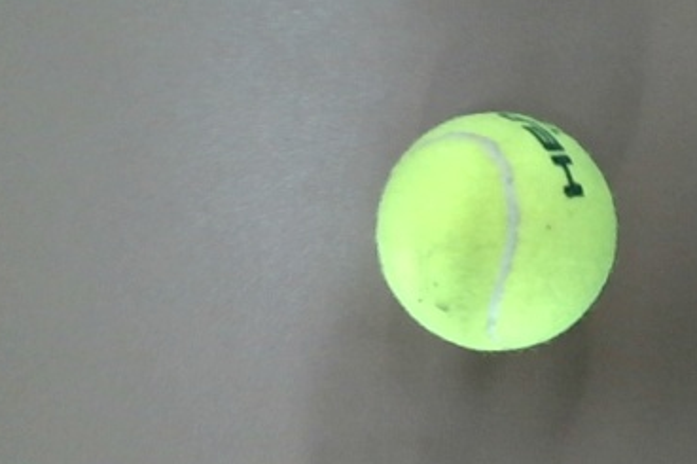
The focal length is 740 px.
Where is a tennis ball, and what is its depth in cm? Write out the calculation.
Location: (499, 222)
Endpoints: (377, 231), (616, 231)
Size in pixels = 616 - 377 = 239 px
True size: about 6.3 cm
Distance from the camera = focal length * true size / size in pixels = 740 * 6.3 / 239 = 19.5 cm
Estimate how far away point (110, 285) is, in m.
0.245
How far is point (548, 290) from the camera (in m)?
0.185
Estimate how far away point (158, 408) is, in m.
0.250
